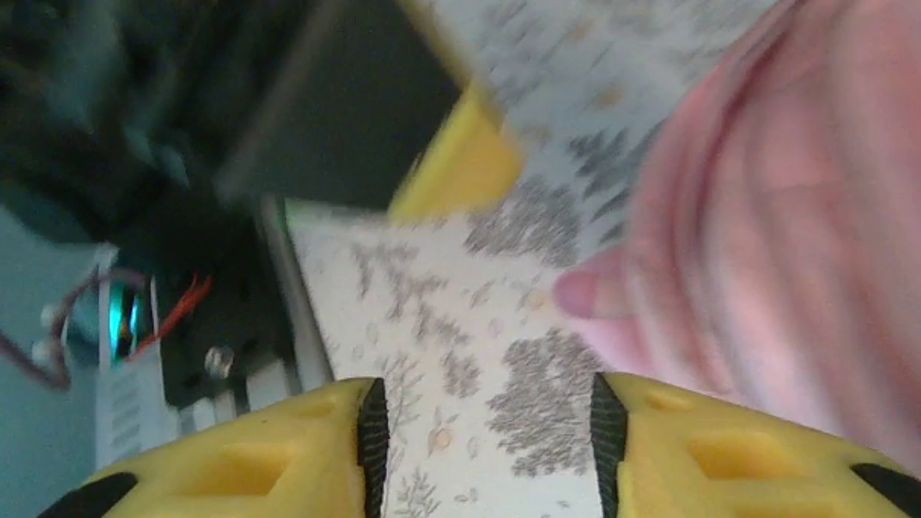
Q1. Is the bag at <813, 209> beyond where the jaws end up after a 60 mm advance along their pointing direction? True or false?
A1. true

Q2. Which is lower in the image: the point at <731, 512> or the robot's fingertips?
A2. In the image, the point at <731, 512> appears lower than the robot's fingertips.

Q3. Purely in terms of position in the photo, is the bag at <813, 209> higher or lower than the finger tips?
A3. The bag at <813, 209> is higher in the photo.

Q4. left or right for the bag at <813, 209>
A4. That's right.

